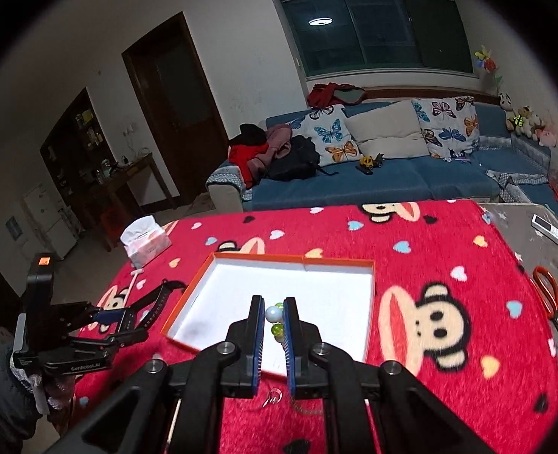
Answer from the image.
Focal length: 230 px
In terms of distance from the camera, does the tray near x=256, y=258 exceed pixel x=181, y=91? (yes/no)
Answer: no
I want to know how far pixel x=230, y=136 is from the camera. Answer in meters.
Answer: about 2.080 meters
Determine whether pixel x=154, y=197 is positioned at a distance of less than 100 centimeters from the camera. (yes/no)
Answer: no
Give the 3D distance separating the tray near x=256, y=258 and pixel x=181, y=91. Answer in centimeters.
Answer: about 250.9 centimeters
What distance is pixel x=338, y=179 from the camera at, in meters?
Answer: about 1.383 meters
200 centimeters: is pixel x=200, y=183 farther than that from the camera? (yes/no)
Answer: yes
